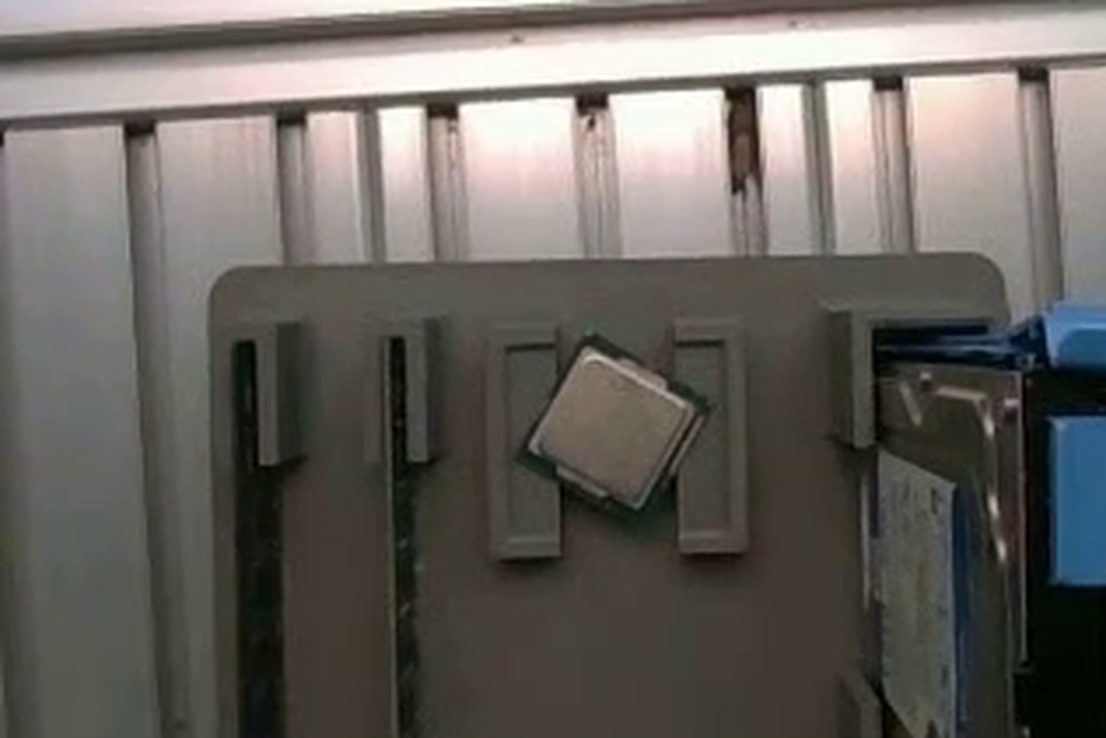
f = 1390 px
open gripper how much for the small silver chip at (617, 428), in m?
Roughly 0.035 m.
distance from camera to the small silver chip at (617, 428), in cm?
Roughly 34.9 cm from the viewpoint.
